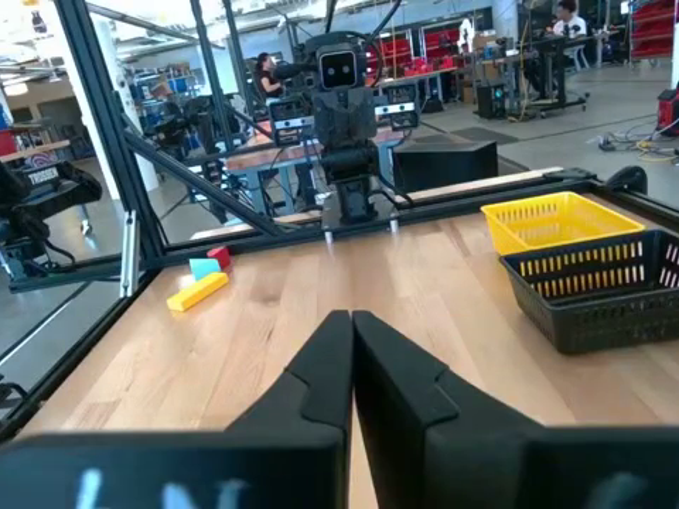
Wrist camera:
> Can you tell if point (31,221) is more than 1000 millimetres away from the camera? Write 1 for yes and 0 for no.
0
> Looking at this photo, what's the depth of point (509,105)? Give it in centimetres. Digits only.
538.0
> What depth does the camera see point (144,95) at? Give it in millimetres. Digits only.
4395
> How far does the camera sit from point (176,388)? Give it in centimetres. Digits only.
42.7
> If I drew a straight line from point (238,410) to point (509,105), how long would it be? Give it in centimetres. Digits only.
571.8
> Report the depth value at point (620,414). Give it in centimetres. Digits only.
31.5
